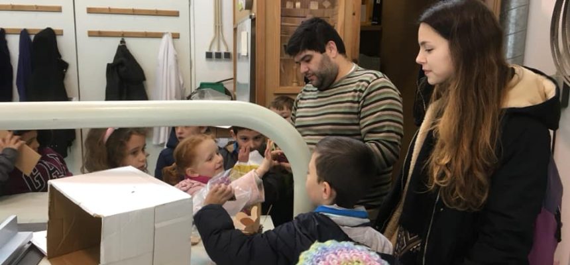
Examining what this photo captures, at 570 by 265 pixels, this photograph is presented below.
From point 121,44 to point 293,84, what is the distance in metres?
2.10

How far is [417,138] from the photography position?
1288 millimetres

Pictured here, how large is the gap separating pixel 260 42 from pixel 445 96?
65.5 inches

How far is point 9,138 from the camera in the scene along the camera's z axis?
5.49ft

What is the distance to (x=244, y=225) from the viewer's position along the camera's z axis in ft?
3.76

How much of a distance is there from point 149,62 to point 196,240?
339 centimetres

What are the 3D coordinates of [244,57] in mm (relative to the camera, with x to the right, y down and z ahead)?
(-290, -544, 3312)

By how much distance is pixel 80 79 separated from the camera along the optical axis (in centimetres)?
418

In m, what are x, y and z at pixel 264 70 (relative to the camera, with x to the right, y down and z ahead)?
(-0.12, -0.37, 2.73)

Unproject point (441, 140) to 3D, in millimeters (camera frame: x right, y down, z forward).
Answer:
(385, 19, 1130)

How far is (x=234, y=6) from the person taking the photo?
4.04 m

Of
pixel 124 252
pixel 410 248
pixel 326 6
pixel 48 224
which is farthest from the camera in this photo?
pixel 326 6

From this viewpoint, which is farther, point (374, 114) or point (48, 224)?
point (374, 114)

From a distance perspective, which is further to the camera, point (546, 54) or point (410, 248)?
point (546, 54)

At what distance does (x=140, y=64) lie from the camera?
4.25 m

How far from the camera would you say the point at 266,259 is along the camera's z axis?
1013mm

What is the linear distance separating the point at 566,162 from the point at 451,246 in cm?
113

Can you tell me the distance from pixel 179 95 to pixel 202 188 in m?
3.04

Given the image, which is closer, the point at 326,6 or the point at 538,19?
the point at 538,19

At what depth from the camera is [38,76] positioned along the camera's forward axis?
3.88 m

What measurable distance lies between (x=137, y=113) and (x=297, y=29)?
3.69 feet

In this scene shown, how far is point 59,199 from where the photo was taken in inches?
38.3

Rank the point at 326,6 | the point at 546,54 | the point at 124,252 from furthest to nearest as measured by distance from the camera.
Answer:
1. the point at 326,6
2. the point at 546,54
3. the point at 124,252
